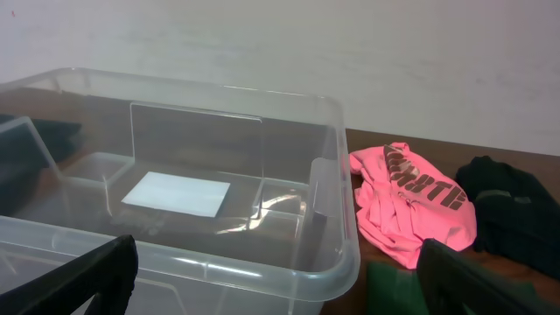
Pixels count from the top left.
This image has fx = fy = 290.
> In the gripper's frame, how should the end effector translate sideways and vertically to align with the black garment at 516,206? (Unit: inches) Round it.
Move the gripper 12in right and 5in down.
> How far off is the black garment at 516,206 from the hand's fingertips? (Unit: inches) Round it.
approx 16in
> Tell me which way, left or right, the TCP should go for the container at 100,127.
Left!
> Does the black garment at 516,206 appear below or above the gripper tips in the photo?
The black garment at 516,206 appears above the gripper tips in the photo.
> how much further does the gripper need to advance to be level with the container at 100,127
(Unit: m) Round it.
The container at 100,127 is 0.31m ahead.
